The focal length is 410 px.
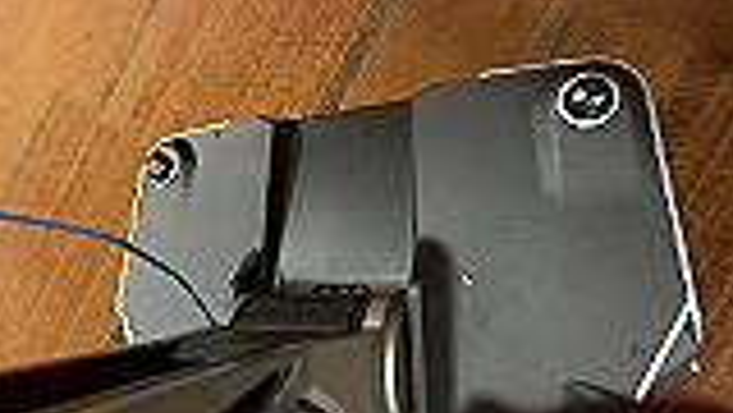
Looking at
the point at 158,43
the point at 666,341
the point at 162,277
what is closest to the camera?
the point at 666,341

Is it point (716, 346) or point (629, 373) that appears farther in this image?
point (716, 346)

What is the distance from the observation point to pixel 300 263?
0.50 m

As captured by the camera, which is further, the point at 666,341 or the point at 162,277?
the point at 162,277

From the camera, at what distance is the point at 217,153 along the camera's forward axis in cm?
56.8

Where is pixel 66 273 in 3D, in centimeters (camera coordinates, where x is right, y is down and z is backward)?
(-73.5, 16.3, -101.1)

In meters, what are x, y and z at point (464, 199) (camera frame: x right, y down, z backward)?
(0.100, -0.007, -0.419)

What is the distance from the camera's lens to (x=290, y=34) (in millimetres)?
860

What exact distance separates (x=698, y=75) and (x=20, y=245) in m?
1.50

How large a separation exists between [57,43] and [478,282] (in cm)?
131.4

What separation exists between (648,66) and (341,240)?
1.747ft

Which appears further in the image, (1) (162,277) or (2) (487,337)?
(1) (162,277)

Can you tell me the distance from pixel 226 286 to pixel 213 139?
0.686ft

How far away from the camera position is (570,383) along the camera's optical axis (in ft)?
1.16

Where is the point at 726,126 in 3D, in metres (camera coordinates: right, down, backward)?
(0.502, -0.112, -0.577)

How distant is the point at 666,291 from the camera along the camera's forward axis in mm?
347

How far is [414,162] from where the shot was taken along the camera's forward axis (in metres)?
0.45

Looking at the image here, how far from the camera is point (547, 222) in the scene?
15.36 inches

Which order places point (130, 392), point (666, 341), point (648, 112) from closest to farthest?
1. point (130, 392)
2. point (666, 341)
3. point (648, 112)

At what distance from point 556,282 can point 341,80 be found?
0.57 meters

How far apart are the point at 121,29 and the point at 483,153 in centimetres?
105.2

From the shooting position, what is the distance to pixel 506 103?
42.7cm

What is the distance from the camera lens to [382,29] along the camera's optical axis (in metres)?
0.79
